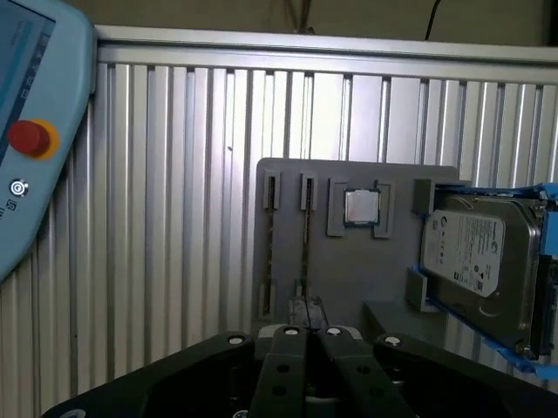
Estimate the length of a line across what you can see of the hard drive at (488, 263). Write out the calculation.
Real size ~ 10.2 cm
Endpoints: (486, 335), (490, 194)
Size in pixels = sqrt((490 - 486)**2 + (335 - 194)**2) = 141 px
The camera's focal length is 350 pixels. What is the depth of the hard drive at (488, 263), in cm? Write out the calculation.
Depth = focal length * real size / size in pixels = 350 * 10.2 / 141 = 25.3 cm
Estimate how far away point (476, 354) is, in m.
0.37
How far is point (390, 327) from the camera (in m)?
0.29
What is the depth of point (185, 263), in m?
0.36
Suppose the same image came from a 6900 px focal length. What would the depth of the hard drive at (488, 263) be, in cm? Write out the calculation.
Depth = focal length * real size / size in pixels = 6900 * 10.2 / 141 = 499.1 cm
